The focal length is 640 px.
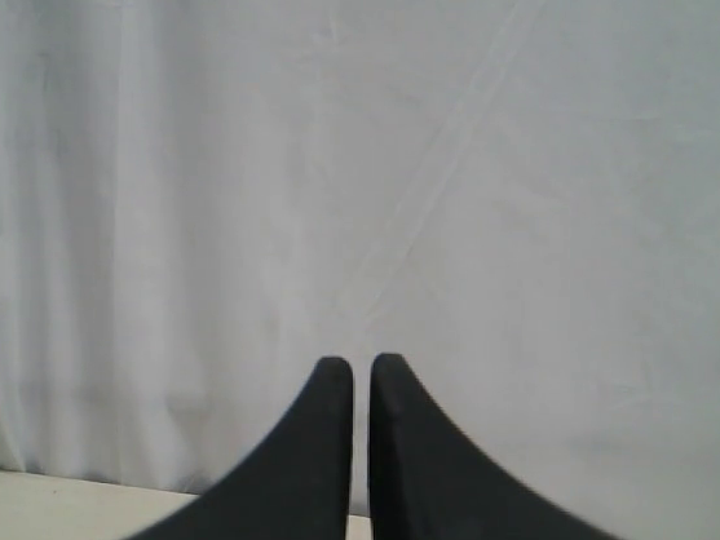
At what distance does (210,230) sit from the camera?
0.674 meters

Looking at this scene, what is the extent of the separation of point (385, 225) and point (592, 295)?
0.210 meters

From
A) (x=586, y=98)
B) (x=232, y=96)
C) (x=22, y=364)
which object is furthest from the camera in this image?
(x=22, y=364)

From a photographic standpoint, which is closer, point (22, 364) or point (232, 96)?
point (232, 96)

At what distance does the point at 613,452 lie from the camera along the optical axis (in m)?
0.667

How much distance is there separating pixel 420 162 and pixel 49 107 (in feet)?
1.298

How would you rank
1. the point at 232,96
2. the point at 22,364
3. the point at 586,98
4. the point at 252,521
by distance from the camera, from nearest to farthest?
the point at 252,521, the point at 586,98, the point at 232,96, the point at 22,364

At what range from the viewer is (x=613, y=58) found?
1.842ft

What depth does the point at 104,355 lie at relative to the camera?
74.4 cm

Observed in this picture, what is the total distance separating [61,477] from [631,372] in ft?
2.217

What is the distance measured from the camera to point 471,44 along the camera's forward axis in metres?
0.577

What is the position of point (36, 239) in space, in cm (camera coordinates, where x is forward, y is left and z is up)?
(71.3, 36.5, 3.4)

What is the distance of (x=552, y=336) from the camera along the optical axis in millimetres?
643

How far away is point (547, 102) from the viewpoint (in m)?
0.581

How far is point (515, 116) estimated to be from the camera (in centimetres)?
58.9

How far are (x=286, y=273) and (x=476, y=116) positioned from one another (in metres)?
0.250

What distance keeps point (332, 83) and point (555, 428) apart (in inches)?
16.34

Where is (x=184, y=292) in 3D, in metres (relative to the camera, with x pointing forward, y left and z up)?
(0.701, 0.195, -0.025)

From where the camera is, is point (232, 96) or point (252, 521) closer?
point (252, 521)

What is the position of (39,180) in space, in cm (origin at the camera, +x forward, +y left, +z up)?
(69.1, 35.2, 9.9)

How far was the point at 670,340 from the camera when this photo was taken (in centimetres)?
62.4

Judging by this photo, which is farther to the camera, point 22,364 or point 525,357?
point 22,364

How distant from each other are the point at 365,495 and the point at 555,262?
0.339 m
